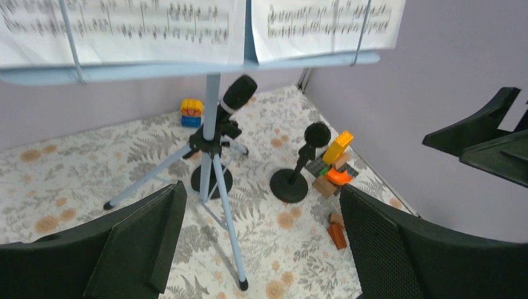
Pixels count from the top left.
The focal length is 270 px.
Looking down from my wrist, is the tripod seen at column 215, row 135 off to my left?
yes
Is the paper seen at column 305, row 27 further left than the gripper is?
no
Give the along-axis distance from the fingertip plane to the tripod seen at column 215, row 135. Report lengths in cm. Round it. Use a full sentence.
The gripper's remaining advance to be level with the tripod seen at column 215, row 135 is 24 cm.
